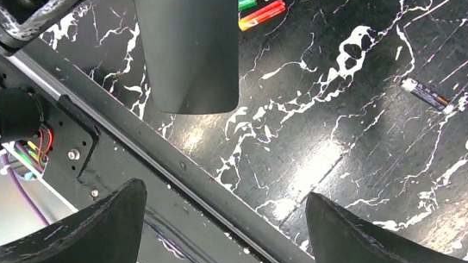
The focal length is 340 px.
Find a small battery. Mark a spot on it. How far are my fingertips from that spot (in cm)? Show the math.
Where the fingertips would meet: pixel (223, 203), depth ≈ 14.9 cm
Small battery: pixel (412, 86), depth ≈ 27.2 cm
Forward = object depth − fingertip depth = 27.2 − 14.9 = 12.3 cm
Right of the fingertips ≈ 15.2 cm
Down from the fingertips ≈ -7.9 cm
Distance = √(forward² + right² + down²) = √(12.3² + 15.2² + (-7.9)²) = 21.1 cm
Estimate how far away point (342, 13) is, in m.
0.282
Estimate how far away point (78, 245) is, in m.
0.089
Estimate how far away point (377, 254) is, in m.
0.081
